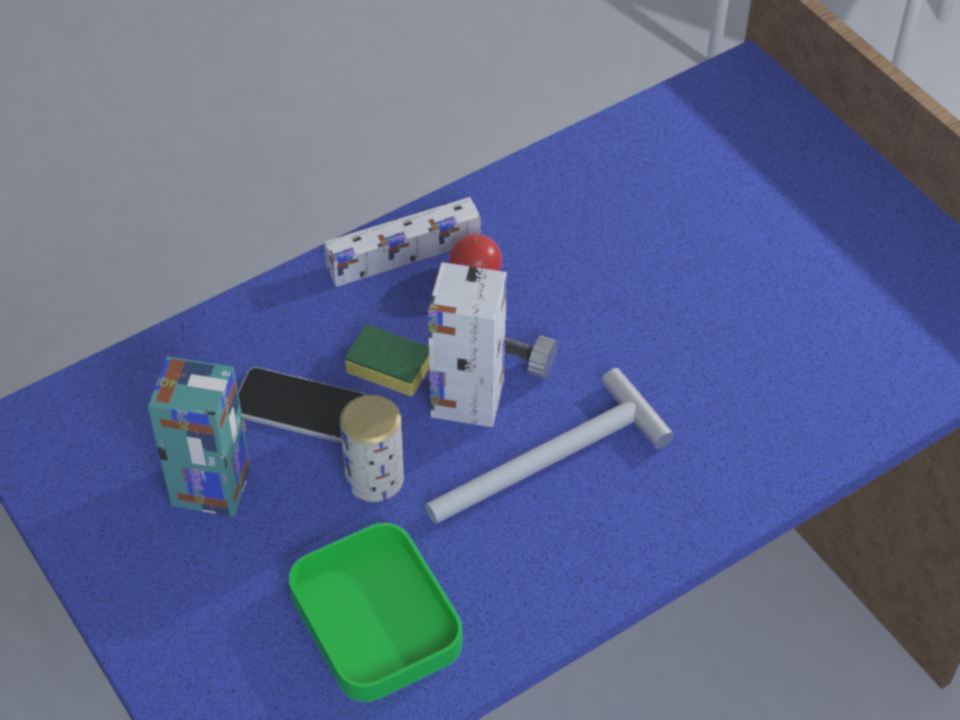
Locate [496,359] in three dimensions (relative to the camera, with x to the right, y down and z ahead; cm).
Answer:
(1.9, -0.1, 202.0)

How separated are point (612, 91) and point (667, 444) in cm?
177.6

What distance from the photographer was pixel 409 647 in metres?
1.911

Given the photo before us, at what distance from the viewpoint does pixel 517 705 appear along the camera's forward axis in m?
2.855

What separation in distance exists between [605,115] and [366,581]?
0.789 meters

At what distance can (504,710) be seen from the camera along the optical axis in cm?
285.0

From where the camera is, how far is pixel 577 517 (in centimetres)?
201.7

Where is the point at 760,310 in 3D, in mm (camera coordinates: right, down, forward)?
(346, -61, 2206)

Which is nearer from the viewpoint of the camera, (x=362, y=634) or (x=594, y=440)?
(x=362, y=634)

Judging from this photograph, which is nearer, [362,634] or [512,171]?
[362,634]

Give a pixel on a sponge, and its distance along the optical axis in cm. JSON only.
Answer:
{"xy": [388, 359], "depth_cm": 211.7}

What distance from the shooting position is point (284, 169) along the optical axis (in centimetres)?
358.4

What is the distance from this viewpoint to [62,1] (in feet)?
12.775

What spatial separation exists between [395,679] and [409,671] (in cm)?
1.7

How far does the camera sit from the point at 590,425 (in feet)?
6.775

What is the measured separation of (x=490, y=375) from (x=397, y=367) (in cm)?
14.4

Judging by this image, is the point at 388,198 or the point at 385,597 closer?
the point at 385,597

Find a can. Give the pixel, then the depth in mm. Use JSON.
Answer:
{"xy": [372, 448], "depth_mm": 1942}

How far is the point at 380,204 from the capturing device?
352.6 cm
